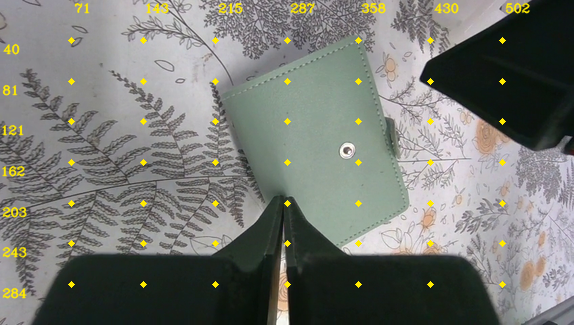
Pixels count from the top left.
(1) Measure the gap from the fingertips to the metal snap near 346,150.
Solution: 0.044 m
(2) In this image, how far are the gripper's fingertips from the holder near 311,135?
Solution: 0.037 m
